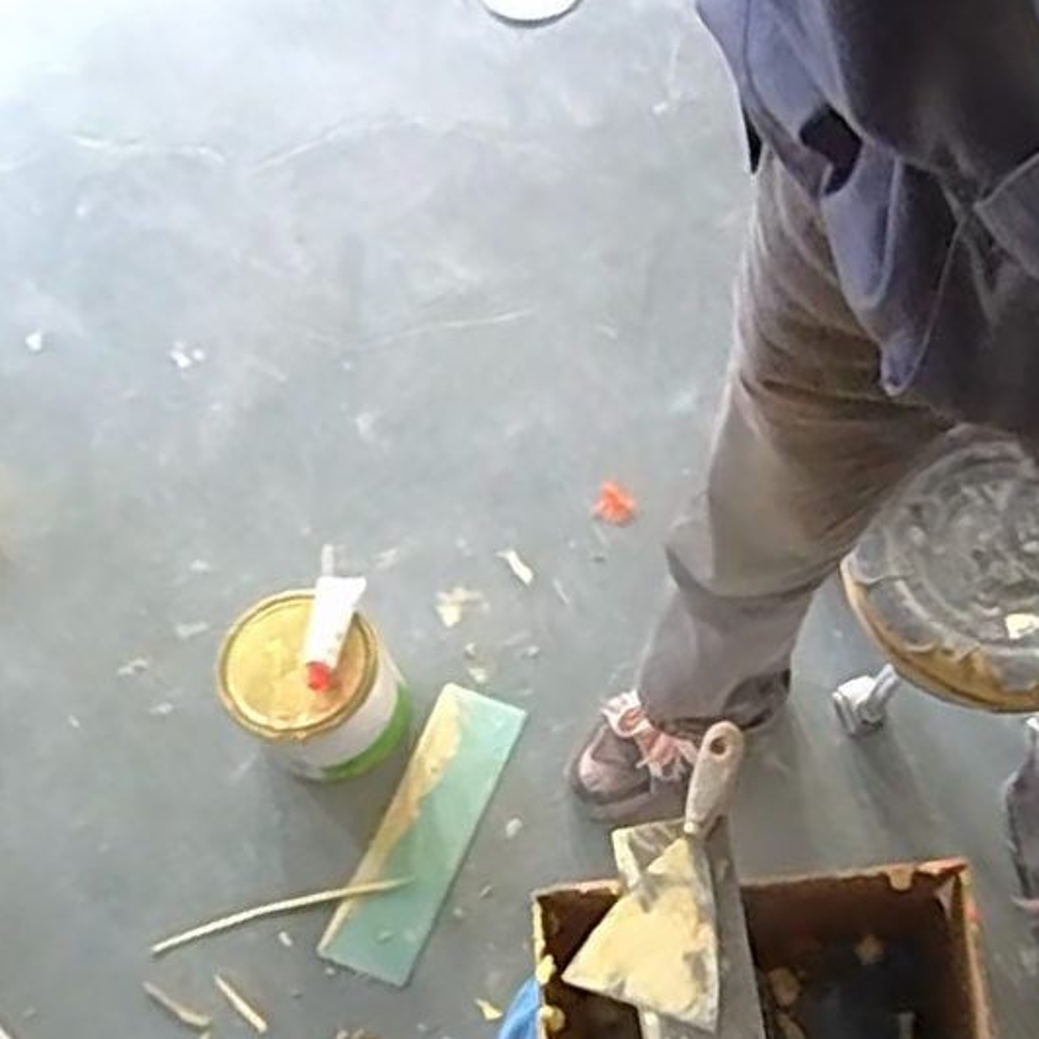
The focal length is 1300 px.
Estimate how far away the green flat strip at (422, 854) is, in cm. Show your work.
Edges: (485, 696), (358, 973)
Actual size parallel to the image plane ~ 32.3 cm
Apparent size = sqrt((485 - 358)**2 + (973 - 696)**2) = 305 px
Depth = focal length * actual size / apparent size = 1300 * 32.3 / 305 = 137.7 cm
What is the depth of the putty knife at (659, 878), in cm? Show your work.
Edges: (720, 723), (693, 1029)
Actual size parallel to the image plane ~ 23.0 cm
Apparent size = sqrt((720 - 693)**2 + (1029 - 723)**2) = 307 px
Depth = focal length * actual size / apparent size = 1300 * 23.0 / 307 = 97.4 cm
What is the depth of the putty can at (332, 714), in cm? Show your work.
Edges: (217, 688), (407, 688)
Actual size parallel to the image plane ~ 20.0 cm
Apparent size = 407 - 217 = 190 px
Depth = focal length * actual size / apparent size = 1300 * 20.0 / 190 = 136.8 cm
